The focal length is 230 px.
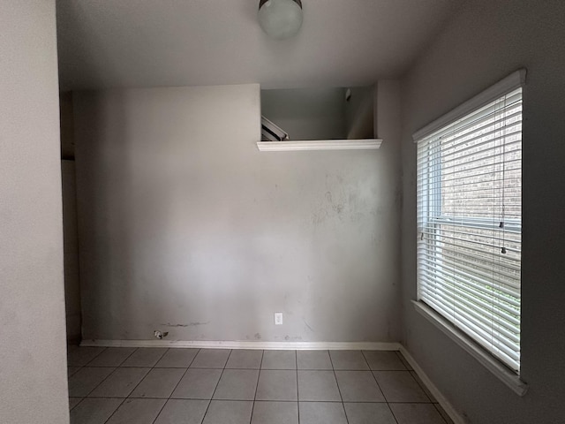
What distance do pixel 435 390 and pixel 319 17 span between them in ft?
8.16

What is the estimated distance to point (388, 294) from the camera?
6.78 feet

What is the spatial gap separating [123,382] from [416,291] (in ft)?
7.76

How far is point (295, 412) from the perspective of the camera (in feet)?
4.68

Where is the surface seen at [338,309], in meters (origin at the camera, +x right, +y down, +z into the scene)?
(0.52, 0.90, 2.08)

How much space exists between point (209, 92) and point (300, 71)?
0.85m

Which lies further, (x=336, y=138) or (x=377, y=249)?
(x=336, y=138)

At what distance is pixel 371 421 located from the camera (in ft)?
4.46

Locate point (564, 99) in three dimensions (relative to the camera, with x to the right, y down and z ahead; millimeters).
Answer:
(960, -383, 767)

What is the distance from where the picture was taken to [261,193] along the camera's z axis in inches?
82.5

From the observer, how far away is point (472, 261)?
1230 millimetres

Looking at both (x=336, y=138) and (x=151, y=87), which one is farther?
(x=336, y=138)

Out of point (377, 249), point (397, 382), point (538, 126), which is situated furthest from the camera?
point (377, 249)

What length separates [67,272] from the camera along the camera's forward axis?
214 cm

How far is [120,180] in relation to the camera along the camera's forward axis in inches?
84.0

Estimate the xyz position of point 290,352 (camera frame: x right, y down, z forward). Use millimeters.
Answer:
(76, 1265, 2039)

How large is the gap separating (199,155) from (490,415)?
8.34 ft

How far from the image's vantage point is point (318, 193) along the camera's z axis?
6.82 feet

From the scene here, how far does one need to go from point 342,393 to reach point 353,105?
276 cm

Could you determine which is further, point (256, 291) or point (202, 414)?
point (256, 291)

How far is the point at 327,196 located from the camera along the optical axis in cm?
208

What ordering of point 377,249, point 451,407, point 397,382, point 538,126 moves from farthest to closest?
1. point 377,249
2. point 397,382
3. point 451,407
4. point 538,126

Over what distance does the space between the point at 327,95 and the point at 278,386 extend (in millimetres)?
3046
